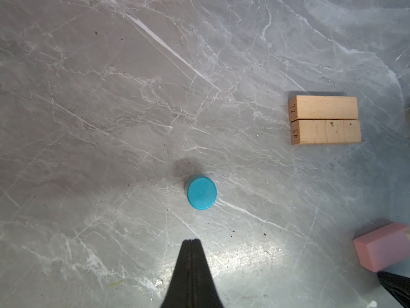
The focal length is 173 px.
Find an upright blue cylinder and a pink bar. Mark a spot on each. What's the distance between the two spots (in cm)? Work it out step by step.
Upright blue cylinder: pixel (201, 192), depth ≈ 16.0 cm
Pink bar: pixel (383, 250), depth ≈ 19.0 cm
Difference across the image ≈ 21.2 cm
Depth difference = 19.0 − 16.0 = 3.0 cm
Straight-line distance = √(difference across the image² + depth difference²) = √(21.2² + 3.0²) = 21.4 cm
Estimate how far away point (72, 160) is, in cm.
18.0
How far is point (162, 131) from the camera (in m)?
0.191
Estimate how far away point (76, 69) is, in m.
0.187
